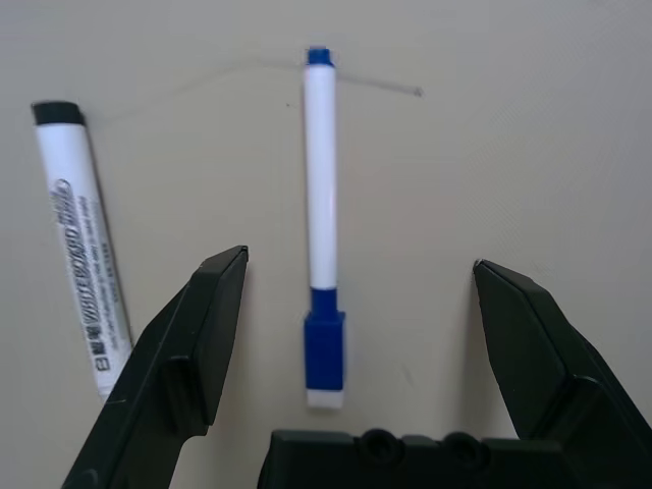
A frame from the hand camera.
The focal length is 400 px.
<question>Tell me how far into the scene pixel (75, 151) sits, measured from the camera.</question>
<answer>Approx. 13.7 cm.</answer>
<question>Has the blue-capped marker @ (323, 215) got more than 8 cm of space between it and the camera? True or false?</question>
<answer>True.</answer>
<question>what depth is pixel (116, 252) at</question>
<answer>Approx. 15.0 cm.</answer>
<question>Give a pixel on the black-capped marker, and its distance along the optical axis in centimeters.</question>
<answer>(83, 255), 13.9 cm</answer>
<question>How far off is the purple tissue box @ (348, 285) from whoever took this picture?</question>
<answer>Not in view.</answer>
